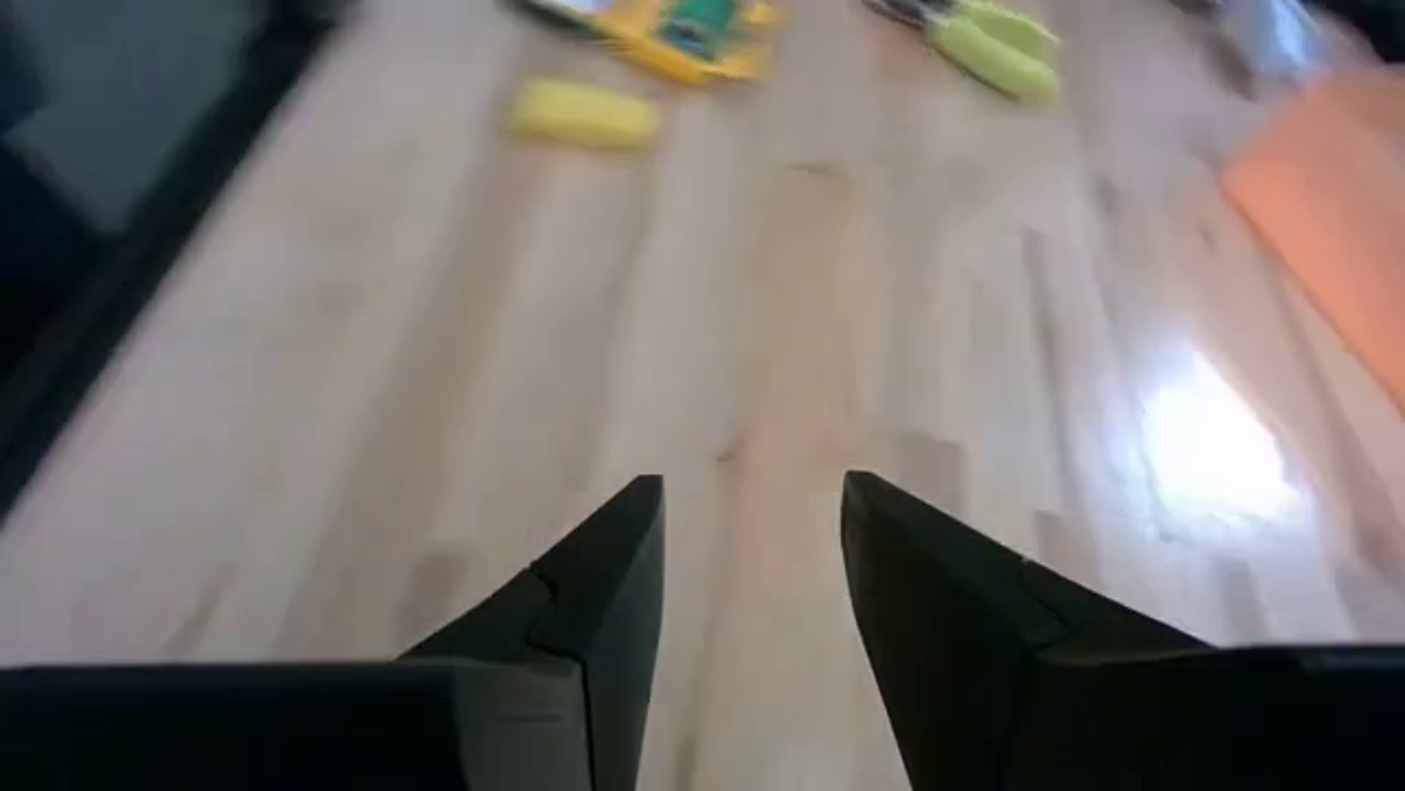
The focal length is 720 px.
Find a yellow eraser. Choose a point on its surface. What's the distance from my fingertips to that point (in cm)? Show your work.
Where the fingertips would meet: pixel (768, 510), depth ≈ 10.9 cm
Yellow eraser: pixel (563, 110), depth ≈ 28.4 cm
Ahead = object depth - fingertip depth = 28.4 - 10.9 = 17.5 cm
Right of the fingertips ≈ -6.5 cm
Down from the fingertips ≈ -12.9 cm
Distance = √(ahead² + right² + down²) = √(17.5² + (-6.5)² + (-12.9)²) = 22.7 cm
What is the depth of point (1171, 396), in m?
0.325
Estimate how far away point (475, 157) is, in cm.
27.5
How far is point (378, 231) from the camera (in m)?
0.247
